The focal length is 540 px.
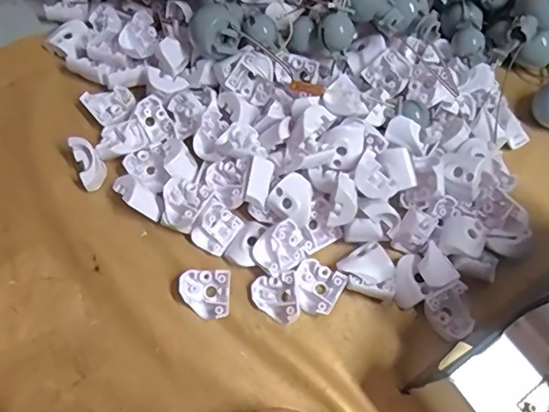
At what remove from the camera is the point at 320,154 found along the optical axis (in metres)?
0.360

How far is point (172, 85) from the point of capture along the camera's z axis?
1.315 ft

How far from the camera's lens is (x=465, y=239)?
1.185 feet

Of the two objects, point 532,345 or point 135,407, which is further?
point 135,407

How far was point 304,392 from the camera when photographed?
334 mm

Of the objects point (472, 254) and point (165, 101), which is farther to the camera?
point (165, 101)

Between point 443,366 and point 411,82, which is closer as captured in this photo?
point 443,366

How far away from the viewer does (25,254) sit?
1.199 feet

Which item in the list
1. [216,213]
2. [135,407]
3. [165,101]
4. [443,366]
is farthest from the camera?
[165,101]

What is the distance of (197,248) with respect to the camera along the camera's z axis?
370mm

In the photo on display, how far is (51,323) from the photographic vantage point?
349 mm

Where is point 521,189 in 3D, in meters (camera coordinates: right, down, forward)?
(0.188, -0.013, 0.408)

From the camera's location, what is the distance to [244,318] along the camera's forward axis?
35.0cm

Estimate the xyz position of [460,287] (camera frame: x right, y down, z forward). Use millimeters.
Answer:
(124, 54, 359)

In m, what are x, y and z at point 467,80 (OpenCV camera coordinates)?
(0.153, -0.100, 0.425)

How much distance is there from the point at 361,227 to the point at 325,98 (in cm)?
9.2

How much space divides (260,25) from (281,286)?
190 mm

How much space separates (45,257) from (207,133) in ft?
0.457

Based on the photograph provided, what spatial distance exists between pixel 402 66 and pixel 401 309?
0.609ft

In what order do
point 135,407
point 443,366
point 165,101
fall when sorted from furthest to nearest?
point 165,101 → point 135,407 → point 443,366

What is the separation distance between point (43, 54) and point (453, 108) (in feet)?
1.092

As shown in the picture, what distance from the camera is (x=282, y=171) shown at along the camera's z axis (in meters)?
0.370

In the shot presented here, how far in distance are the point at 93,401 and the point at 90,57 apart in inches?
9.92
